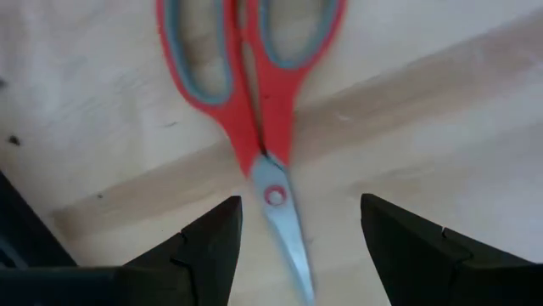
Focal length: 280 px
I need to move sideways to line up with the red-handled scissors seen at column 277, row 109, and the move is 1 centimetre to the left.
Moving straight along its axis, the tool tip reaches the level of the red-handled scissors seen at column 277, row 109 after 2 centimetres.
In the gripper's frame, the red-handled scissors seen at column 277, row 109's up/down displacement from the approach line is 3 centimetres up.
